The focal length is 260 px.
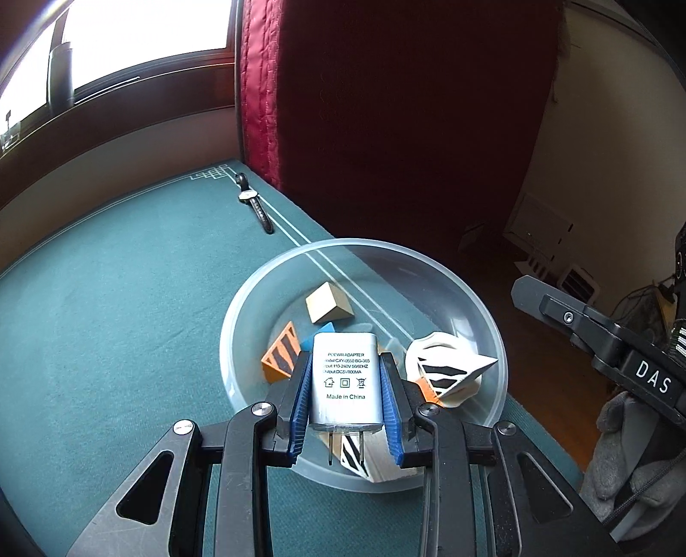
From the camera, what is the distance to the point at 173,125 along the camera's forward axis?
38.3 cm

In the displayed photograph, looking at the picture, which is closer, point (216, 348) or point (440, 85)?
point (216, 348)

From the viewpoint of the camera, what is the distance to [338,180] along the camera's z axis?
437 mm

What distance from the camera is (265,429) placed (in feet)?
0.23

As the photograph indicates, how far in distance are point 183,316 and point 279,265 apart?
0.349ft

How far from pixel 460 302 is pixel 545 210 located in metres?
1.64

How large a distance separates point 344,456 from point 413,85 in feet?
1.86

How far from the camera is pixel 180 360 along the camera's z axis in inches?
7.34

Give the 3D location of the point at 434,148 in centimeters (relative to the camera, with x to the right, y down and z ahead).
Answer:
(22.0, -34.0, 53.8)

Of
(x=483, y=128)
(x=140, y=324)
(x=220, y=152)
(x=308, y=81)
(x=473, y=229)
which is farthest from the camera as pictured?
(x=473, y=229)

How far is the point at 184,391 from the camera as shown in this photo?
169 millimetres

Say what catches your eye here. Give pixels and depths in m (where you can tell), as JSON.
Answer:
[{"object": "red curtain", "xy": [265, 85], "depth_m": 0.303}, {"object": "green felt table", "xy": [107, 300]}, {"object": "tan block", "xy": [327, 301], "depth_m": 0.231}, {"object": "orange striped wedge", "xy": [281, 355], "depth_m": 0.174}, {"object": "white power adapter", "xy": [345, 377], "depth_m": 0.102}, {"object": "clear plastic bowl", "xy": [257, 300]}]

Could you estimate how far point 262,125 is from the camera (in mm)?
361

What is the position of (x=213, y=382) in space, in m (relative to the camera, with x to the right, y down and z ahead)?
(-0.102, 0.073, 0.180)

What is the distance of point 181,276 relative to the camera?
25.0 cm

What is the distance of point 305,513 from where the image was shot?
0.12 m

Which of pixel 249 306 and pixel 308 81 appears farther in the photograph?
pixel 308 81

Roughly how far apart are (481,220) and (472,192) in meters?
0.28
